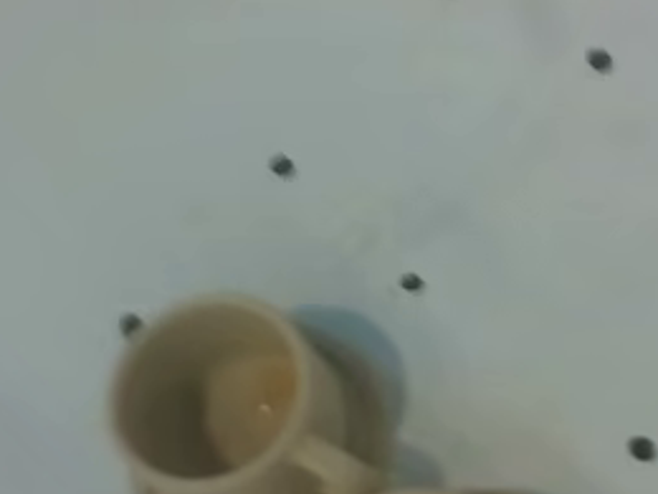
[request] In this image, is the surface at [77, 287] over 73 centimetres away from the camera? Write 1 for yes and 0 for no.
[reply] 0
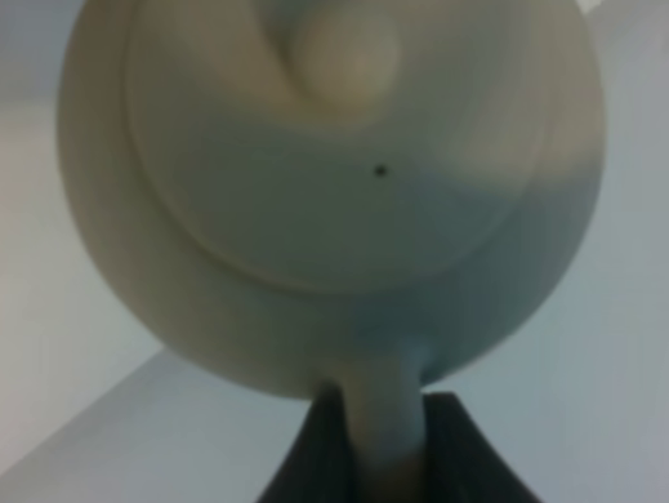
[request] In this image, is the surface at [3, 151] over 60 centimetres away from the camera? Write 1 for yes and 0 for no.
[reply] 0
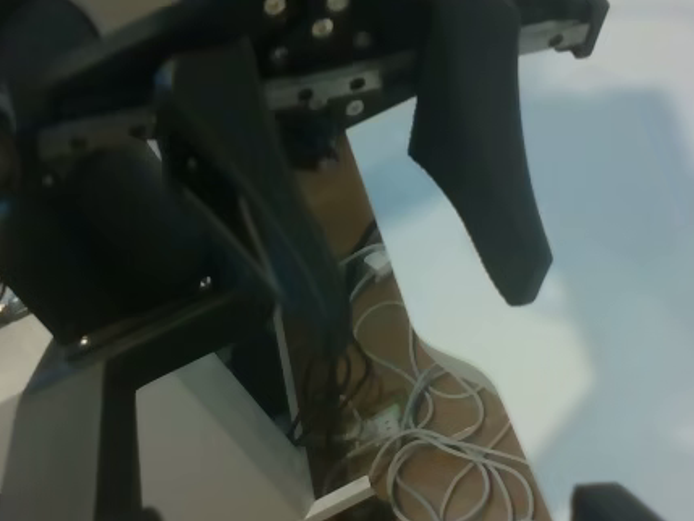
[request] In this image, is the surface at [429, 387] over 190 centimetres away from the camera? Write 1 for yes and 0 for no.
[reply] 0
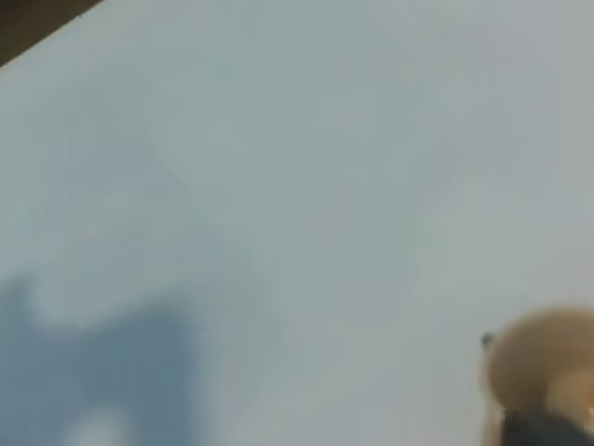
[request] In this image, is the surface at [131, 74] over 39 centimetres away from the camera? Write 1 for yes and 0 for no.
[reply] 1
